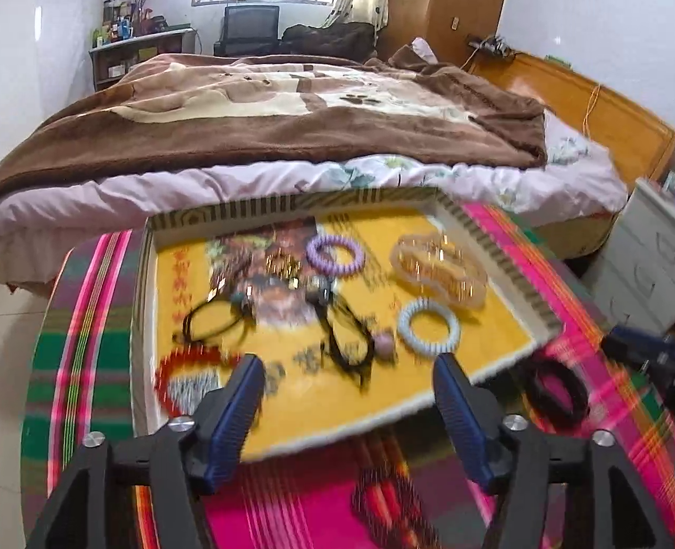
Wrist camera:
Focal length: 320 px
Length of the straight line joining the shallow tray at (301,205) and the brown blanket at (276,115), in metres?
Estimated: 0.52 metres.
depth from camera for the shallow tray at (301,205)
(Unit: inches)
13 inches, roughly.
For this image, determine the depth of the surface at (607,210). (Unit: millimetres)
Maybe 759 millimetres.
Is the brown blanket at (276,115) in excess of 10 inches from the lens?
yes
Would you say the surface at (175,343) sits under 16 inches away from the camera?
yes
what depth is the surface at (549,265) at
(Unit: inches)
About 14 inches from the camera.
